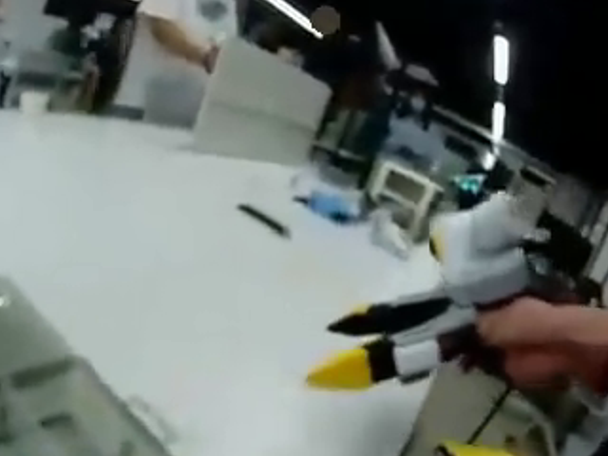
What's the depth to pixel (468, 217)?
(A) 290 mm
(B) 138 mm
A

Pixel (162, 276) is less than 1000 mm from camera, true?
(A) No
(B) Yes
B

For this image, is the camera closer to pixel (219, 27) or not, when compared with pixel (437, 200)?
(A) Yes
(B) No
B

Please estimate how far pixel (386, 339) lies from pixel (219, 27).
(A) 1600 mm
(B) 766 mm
A

